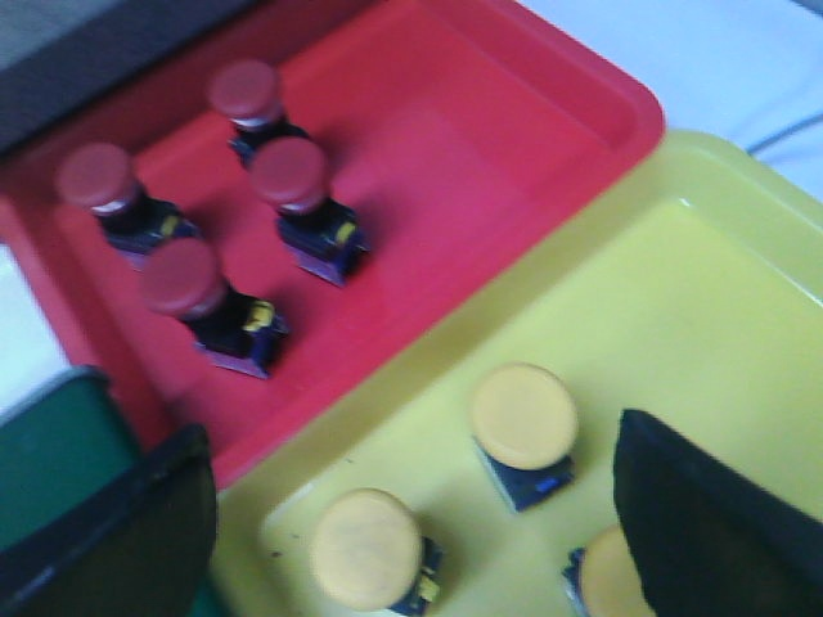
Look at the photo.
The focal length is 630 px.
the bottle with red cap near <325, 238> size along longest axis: 7.9 cm
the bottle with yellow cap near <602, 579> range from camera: 20.0 cm
